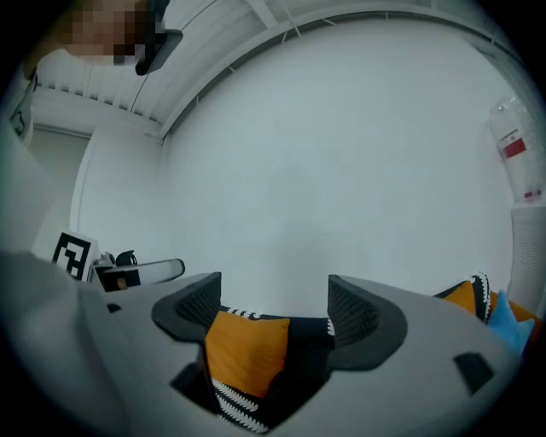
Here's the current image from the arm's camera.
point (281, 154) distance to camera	23.9 in
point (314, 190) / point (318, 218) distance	4.6 in
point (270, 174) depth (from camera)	24.7 in
